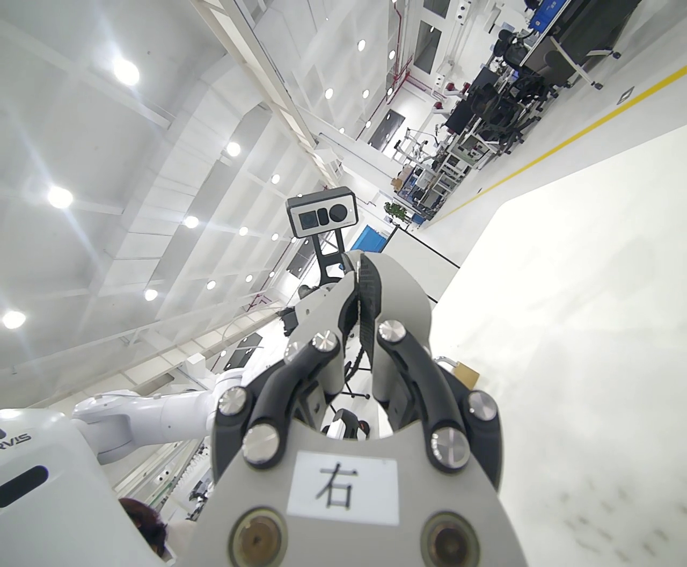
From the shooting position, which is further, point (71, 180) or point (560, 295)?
point (71, 180)

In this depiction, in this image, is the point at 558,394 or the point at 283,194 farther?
the point at 283,194

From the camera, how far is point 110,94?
226.2 cm

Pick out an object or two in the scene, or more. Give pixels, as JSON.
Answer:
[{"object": "brass padlock", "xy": [461, 370]}]

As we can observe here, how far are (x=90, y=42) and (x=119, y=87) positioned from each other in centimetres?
42.4

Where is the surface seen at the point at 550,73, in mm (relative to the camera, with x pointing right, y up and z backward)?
(2477, 2265, -2814)

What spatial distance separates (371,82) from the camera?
568.0 cm

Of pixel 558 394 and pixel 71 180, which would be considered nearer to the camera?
pixel 558 394

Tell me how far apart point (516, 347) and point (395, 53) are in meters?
7.489

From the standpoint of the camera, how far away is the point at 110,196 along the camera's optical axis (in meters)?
2.835

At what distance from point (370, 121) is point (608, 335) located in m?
7.045

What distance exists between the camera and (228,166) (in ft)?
13.312

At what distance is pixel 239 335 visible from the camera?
6.040 m

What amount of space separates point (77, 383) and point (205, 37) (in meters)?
5.168

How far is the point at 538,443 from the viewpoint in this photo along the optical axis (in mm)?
197

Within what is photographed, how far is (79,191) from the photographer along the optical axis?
8.286 feet

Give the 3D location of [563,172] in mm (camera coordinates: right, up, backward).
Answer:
(1753, 733, -1937)

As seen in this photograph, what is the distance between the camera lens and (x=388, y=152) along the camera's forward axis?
241.17 inches
